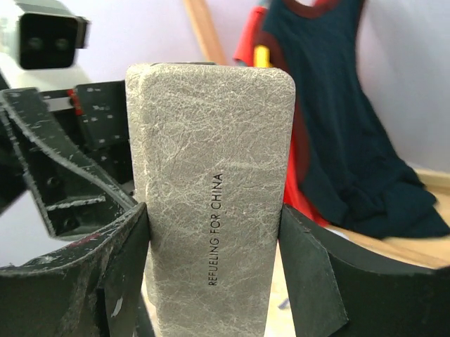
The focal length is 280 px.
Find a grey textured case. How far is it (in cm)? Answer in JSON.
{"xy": [211, 126], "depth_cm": 11.3}
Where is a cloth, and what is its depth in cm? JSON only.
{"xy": [352, 175], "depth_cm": 56.3}
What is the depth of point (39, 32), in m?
0.186
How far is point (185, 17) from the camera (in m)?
0.664
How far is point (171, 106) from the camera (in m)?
0.110
